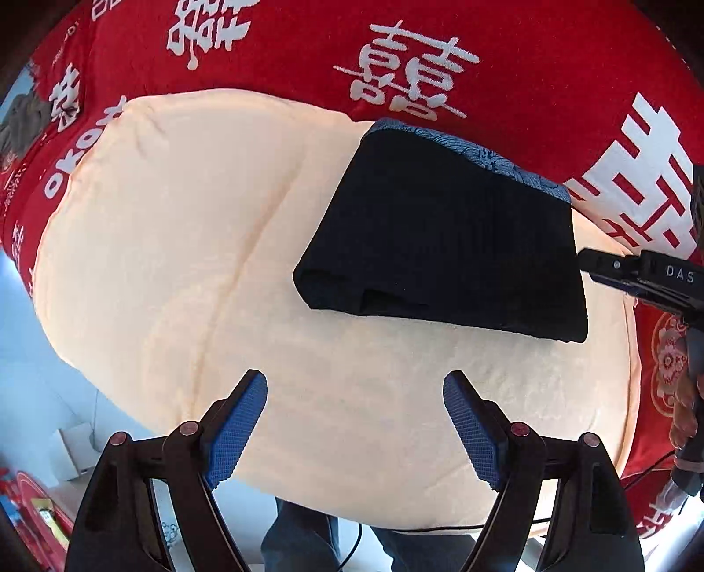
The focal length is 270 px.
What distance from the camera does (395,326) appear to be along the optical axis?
0.252 meters

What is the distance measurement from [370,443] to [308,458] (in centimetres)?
6.1

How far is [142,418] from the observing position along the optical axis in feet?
0.741

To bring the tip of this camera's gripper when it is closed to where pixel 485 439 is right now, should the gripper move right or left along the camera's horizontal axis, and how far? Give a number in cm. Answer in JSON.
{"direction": "right", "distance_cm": 4.1}

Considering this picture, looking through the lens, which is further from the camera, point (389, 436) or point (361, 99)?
point (361, 99)

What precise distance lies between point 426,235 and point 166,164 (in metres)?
0.366

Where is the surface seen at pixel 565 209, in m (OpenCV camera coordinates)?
(0.255, -0.108, 0.242)

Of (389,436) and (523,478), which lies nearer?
(523,478)

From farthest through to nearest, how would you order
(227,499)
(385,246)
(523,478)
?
(227,499) → (385,246) → (523,478)

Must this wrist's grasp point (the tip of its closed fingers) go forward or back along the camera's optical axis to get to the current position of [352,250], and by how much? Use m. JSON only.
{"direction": "forward", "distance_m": 0.081}

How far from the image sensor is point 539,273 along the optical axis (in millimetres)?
220

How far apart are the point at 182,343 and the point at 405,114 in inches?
15.67

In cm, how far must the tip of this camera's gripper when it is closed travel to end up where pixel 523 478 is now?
9.4

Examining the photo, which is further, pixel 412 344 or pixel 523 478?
pixel 412 344

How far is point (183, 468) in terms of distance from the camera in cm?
5.0

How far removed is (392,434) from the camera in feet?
0.747

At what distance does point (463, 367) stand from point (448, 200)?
0.528 feet

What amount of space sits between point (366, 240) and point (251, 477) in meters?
0.261

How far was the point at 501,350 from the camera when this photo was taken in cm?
25.1

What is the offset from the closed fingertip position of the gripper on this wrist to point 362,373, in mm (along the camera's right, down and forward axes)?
(7, 34, 111)

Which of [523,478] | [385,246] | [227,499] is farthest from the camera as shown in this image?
[227,499]

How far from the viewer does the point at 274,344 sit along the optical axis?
0.813 ft

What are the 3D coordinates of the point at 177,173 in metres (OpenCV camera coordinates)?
(-0.245, -0.171, 0.284)

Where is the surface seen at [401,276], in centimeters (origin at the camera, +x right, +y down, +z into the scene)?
(3.6, -1.7, 21.2)

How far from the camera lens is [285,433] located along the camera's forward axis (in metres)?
0.227

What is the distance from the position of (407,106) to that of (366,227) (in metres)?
0.222

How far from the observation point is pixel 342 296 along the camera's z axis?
0.223 m
